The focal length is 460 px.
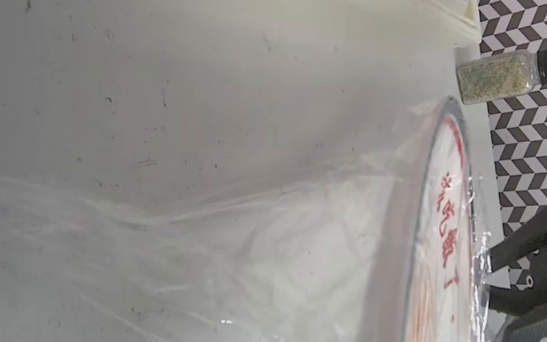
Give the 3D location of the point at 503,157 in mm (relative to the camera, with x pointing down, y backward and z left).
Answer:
(-24, -770, -402)

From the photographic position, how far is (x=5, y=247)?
0.19 metres

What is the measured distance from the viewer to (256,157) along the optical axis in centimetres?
31.0

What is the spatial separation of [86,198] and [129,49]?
75 mm

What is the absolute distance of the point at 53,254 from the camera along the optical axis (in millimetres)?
207

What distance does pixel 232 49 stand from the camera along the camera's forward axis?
0.985 feet

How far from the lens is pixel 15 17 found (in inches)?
7.72

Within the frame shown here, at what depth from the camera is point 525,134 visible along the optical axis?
742 millimetres

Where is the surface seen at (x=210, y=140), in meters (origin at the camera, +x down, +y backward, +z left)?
(-0.019, -0.282, 0.037)

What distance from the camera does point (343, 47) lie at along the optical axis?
1.328 feet

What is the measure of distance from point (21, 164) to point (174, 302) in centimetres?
10.1

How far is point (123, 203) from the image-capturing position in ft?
0.77

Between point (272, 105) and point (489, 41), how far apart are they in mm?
585

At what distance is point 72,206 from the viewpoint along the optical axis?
0.702ft

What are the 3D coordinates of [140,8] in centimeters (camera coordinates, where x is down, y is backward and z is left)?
(-8.4, -24.5, 7.1)
